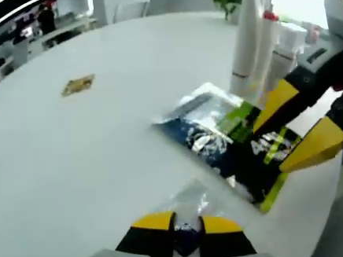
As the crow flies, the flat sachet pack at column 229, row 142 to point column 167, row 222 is 11.5 centimeters.
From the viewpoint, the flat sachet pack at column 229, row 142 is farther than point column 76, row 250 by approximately 7.2 centimeters.
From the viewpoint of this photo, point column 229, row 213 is 12.0 centimeters away.
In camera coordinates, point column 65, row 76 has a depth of 33.6 centimeters.
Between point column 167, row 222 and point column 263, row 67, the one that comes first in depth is point column 167, row 222.
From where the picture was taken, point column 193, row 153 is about 16.4 centimeters away.
